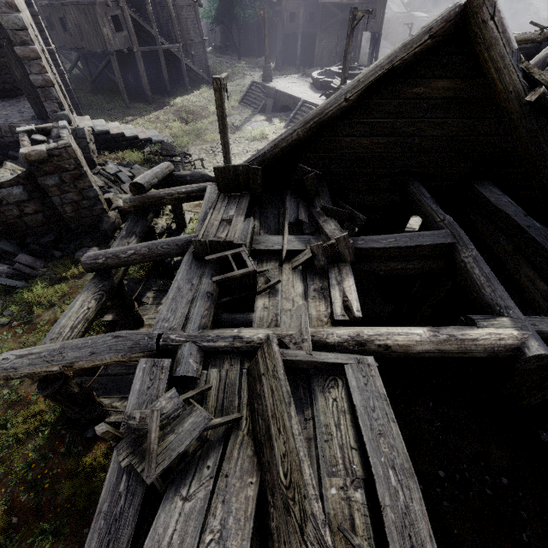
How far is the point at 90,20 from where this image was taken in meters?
21.2

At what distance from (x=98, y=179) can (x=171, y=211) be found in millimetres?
5468

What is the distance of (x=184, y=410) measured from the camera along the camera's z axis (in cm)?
262

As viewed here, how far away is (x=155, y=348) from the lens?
11.4 ft

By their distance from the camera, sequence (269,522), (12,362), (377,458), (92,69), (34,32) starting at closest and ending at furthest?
(269,522), (377,458), (12,362), (34,32), (92,69)

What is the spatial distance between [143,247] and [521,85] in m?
6.96

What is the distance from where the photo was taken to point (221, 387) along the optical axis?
323cm

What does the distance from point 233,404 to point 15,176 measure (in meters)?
10.0

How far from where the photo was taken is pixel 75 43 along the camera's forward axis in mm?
23594

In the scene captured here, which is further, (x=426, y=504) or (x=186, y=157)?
(x=186, y=157)

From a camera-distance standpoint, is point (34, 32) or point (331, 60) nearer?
point (34, 32)

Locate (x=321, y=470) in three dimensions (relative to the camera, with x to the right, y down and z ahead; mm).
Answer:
(461, 1905, 2656)

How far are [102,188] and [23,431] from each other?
405 inches

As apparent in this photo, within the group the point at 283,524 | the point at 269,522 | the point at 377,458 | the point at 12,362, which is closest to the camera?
the point at 283,524

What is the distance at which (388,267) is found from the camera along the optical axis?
5266 mm

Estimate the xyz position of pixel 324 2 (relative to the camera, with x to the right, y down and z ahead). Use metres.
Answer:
(5.39, -29.15, 29.47)

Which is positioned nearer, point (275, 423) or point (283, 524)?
point (283, 524)

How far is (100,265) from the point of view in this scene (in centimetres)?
546

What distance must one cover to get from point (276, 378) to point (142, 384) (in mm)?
1601

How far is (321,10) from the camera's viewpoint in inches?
1195

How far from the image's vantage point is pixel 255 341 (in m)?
3.51

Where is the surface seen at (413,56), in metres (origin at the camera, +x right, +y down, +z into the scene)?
(2.51, -3.91, 4.94)

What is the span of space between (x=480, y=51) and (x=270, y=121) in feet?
62.4
